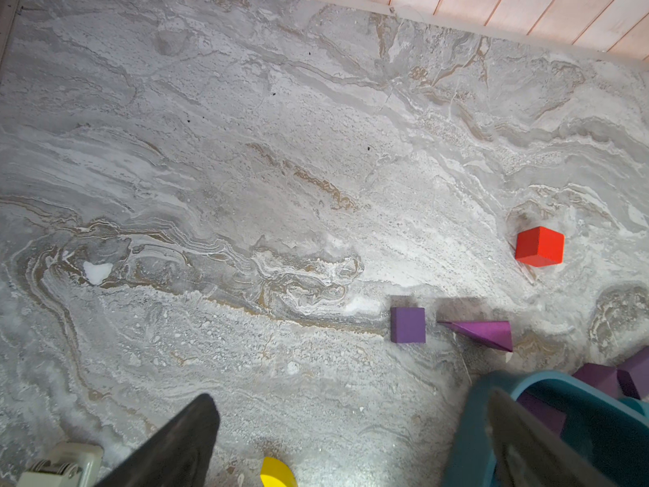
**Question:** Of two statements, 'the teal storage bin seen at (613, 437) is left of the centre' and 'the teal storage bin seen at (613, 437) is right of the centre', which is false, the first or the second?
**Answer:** The first.

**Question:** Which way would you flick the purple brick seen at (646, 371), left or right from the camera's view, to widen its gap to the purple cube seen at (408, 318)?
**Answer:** Right.

